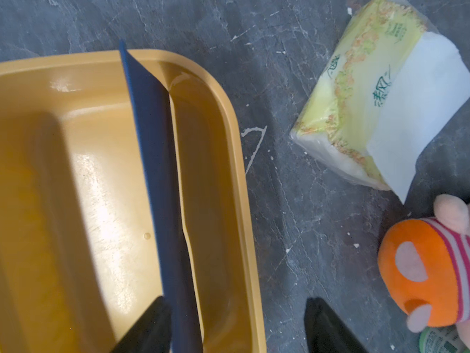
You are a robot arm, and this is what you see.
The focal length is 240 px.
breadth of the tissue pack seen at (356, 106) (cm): 11.4
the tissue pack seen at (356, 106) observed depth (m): 0.182
